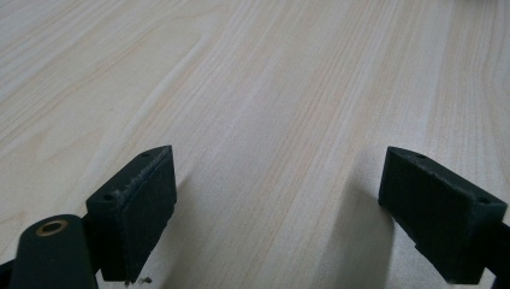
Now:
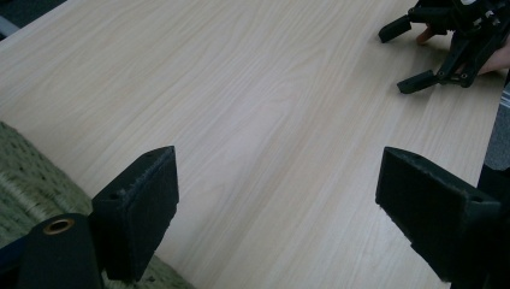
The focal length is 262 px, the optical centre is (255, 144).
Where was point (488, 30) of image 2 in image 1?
out of view
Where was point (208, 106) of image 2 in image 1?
[34, 42]
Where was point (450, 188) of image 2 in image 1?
on the gripper
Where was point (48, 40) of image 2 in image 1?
out of view
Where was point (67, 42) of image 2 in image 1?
out of view
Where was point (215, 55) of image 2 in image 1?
out of view
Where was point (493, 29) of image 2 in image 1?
out of view
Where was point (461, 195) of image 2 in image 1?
on the gripper
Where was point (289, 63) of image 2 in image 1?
out of view
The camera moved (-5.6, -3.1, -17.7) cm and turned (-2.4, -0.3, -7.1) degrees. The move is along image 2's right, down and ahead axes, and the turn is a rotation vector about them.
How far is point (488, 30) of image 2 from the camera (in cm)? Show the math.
Same point in image 1: out of view, so can't triangulate
Depth: about 28.2 cm
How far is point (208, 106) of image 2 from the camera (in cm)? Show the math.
Same point in image 1: (34, 42)
Lens distortion: small
With the camera's turn undone = (34, 42) rotated by (2.4, 0.3, 7.1) degrees = (47, 3)
Shift in x = 47 - 208 = -161 px
Pixels from centre = 47 - 255 = -208 px
Depth = (focal length * move right - pixels from centre * move ahead) / shift = (262 * (-5.6) - (-208) * (-17.7)) / (-161) = (-1467.2 - 3681.6) / (-161) = -5148.8 / (-161) = 32.0 cm
